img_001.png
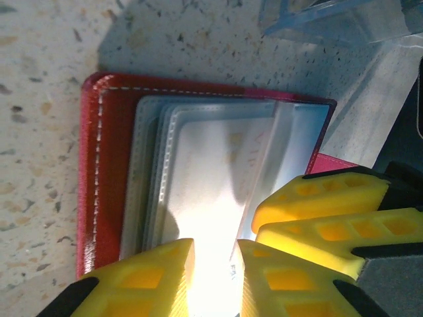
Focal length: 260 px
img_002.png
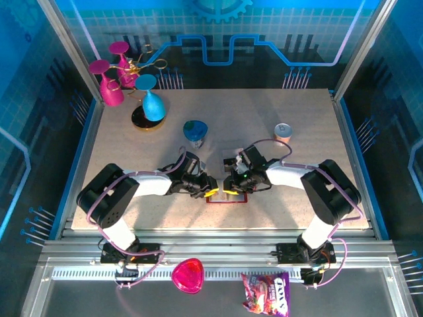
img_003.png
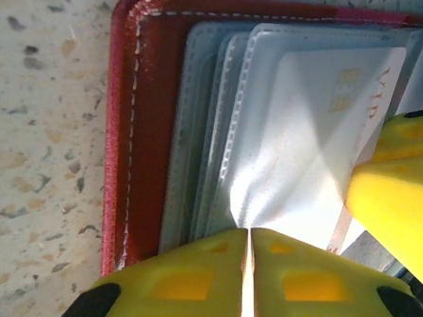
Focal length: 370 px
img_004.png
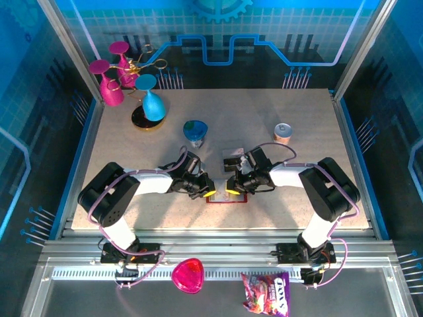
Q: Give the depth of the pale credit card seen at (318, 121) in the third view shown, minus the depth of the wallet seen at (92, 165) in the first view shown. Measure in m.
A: 0.034 meters
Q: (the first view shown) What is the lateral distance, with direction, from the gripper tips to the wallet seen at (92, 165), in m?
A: left by 0.029 meters
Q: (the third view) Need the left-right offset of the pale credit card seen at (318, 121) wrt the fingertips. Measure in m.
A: right by 0.018 meters
